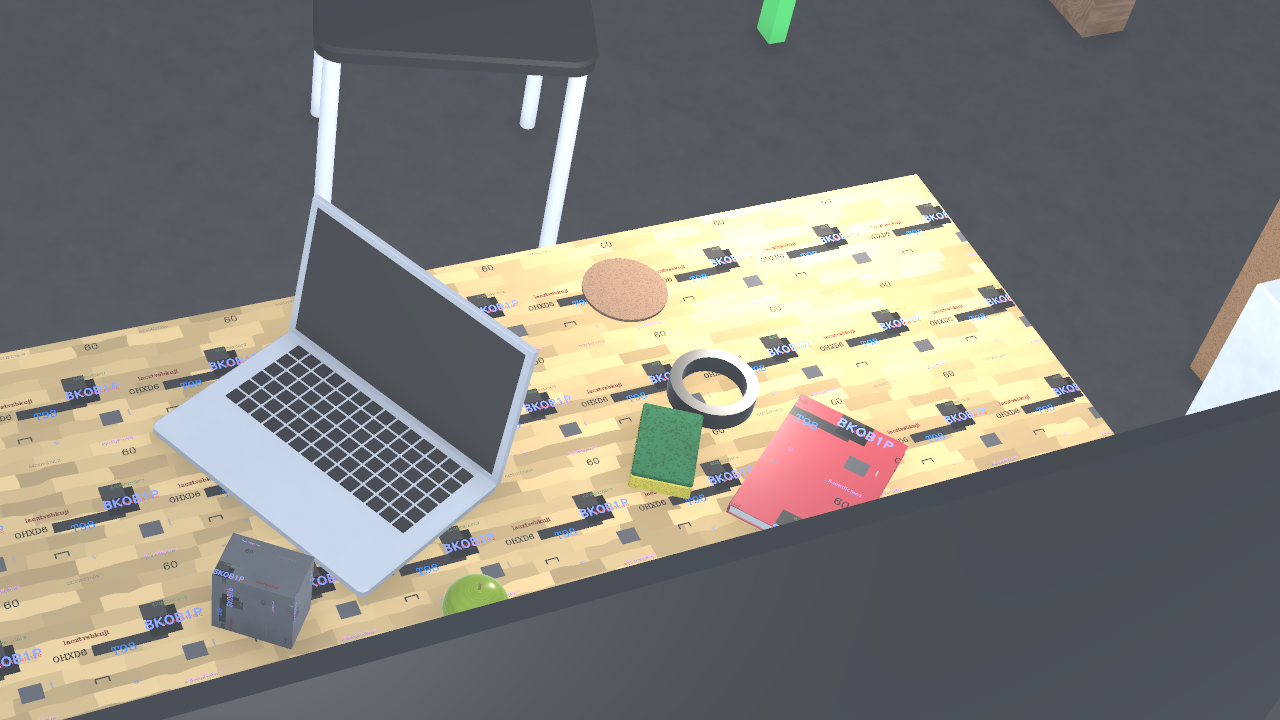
<question>How far is the sponge located at (666, 451) from where the picture was taken (m)? No need to be exact. Reply in plain English.</question>
<answer>Around 2.2 m.</answer>
<question>How far is the book located at (815, 467) from me, looking through this camera (m)? No need to be exact. Reply in plain English.</question>
<answer>Its depth is about 2.2 m.</answer>
<question>Distance of the spot at (1246, 686) from the lens (m)? No need to be exact. Reply in plain English.</question>
<answer>Approximately 2.1 m.</answer>
<question>The laptop located at (362, 409) is how far from the sponge located at (666, 451) (m)? No need to be exact. Reply in plain English.</question>
<answer>Best guess: 0.3 m.</answer>
<question>What's the distance to the box located at (262, 590) from the camera position (m)? No need to be exact. Reply in plain English.</question>
<answer>Its depth is about 1.9 m.</answer>
<question>So how far away from us is the spot at (433, 254) in this picture (m)? No need to be exact. Reply in plain English.</question>
<answer>It's roughly 3.4 m from the lens.</answer>
